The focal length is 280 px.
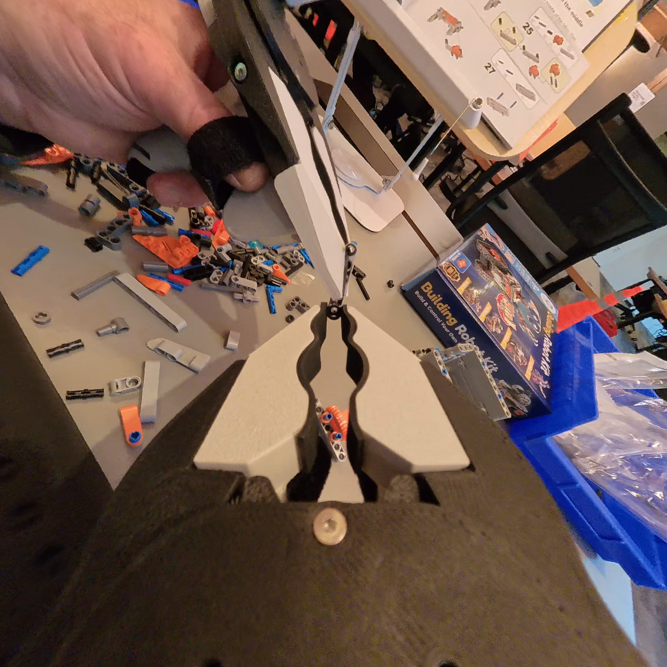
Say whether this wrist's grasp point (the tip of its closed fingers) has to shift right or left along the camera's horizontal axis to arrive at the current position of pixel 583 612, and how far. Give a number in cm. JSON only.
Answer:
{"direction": "right", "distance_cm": 3.8}

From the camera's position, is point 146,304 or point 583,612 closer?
point 583,612

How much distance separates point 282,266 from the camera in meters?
0.29

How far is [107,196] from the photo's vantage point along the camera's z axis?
22.0 centimetres

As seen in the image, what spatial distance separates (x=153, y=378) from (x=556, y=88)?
493mm

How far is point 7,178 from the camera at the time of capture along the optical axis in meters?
0.18

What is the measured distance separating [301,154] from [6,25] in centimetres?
12.4

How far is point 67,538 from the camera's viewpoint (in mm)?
122

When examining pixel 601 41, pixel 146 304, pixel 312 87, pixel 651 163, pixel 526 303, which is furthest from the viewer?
pixel 651 163

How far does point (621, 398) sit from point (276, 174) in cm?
50.6

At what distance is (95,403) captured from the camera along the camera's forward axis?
6.34 inches

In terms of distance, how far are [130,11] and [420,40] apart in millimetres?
295

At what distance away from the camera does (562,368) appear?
1.295 feet

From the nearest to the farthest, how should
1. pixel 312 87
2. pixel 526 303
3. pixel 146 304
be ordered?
pixel 312 87 < pixel 146 304 < pixel 526 303

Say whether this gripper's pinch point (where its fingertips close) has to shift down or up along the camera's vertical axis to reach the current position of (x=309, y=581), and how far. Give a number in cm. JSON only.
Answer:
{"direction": "down", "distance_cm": 5.3}

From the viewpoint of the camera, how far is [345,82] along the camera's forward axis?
209.0 cm

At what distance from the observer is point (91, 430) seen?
0.510ft

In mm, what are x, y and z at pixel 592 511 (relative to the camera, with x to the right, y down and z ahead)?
(289, 199, 312)

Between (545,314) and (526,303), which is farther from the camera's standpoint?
(545,314)

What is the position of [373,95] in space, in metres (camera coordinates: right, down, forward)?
(0.307, -1.838, 2.159)

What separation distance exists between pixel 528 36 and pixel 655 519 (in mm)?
541

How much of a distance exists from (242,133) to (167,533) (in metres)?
0.14

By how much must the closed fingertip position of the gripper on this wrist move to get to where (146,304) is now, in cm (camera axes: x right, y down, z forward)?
(-13.2, -0.6, 4.4)

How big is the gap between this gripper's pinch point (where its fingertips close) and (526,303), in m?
0.44

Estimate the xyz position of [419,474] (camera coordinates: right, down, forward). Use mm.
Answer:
(19, 31, 62)

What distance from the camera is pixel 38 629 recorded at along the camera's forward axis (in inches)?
4.22

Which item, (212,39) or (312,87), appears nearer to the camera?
(212,39)
